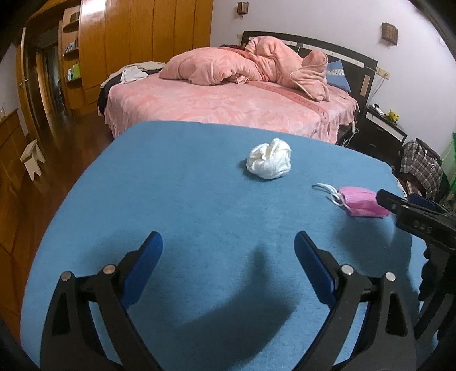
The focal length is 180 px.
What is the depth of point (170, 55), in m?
2.241
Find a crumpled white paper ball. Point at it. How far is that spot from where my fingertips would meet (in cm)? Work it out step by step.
Where the fingertips would meet: at (228, 233), depth ~ 13.1 cm
Crumpled white paper ball: at (269, 160), depth ~ 18.5 cm
Forward = object depth - fingertip depth = 18.5 - 13.1 = 5.4 cm
Right of the fingertips ~ 4.4 cm
Down from the fingertips ~ -6.4 cm
Distance = sqrt(forward**2 + right**2 + down**2) = sqrt(5.4**2 + 4.4**2 + (-6.4)**2) = 9.5 cm
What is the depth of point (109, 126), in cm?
105.8
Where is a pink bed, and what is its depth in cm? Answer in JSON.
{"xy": [228, 100], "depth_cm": 58.0}
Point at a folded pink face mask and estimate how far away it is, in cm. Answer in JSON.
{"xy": [362, 201], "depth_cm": 17.4}
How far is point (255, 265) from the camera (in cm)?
13.7
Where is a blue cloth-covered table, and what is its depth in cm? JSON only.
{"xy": [185, 200], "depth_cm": 18.2}
